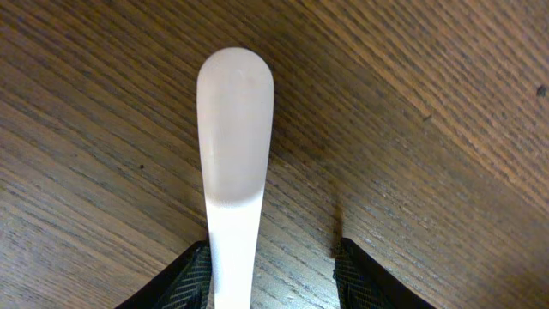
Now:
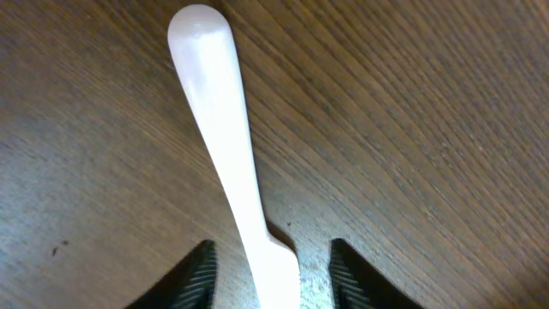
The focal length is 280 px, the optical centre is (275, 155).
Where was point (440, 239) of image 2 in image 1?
out of view
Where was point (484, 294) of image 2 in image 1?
out of view
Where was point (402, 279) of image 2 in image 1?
out of view
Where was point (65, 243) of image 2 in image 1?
out of view
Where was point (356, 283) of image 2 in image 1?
on the gripper
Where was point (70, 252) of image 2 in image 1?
out of view
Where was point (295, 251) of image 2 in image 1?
out of view
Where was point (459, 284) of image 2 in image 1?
out of view
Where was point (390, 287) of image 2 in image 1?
on the gripper
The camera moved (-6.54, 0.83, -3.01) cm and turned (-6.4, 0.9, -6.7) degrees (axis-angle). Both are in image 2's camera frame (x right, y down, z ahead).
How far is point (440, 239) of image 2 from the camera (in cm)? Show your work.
In image 1: out of view, so can't triangulate
Depth by eye ~ 13.4 cm
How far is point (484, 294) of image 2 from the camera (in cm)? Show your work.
In image 1: out of view, so can't triangulate
Depth by eye ~ 14.6 cm
